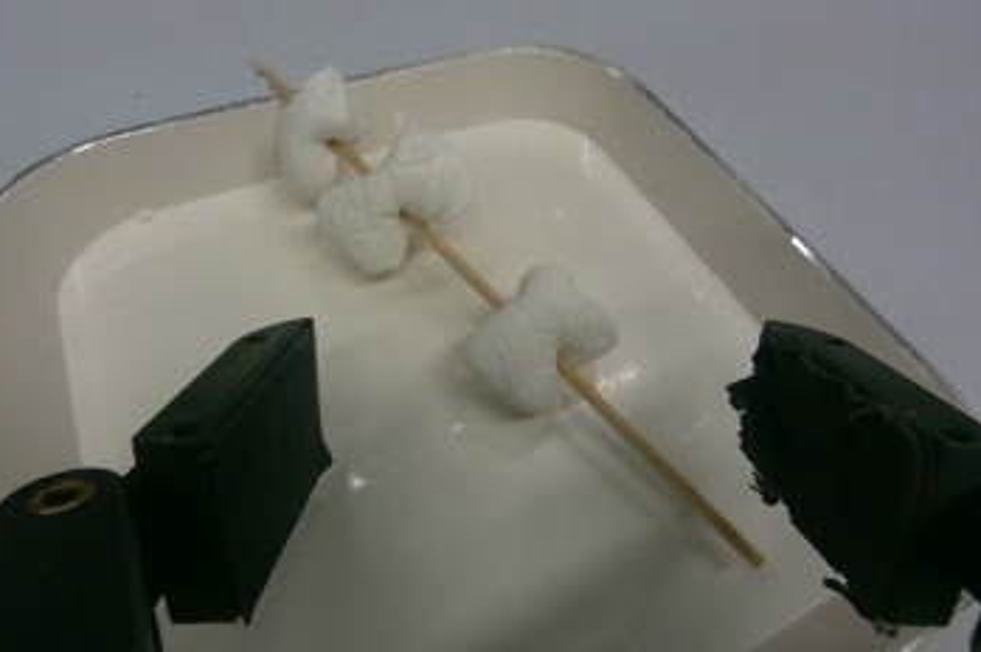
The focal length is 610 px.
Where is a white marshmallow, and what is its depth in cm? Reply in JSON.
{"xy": [549, 321], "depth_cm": 11.0}
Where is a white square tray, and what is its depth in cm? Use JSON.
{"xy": [496, 552], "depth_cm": 10.5}
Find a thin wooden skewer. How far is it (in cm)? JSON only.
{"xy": [698, 498], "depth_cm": 10.5}
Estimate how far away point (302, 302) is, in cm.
13.2
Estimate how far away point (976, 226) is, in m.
0.159
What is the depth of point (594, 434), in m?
0.118
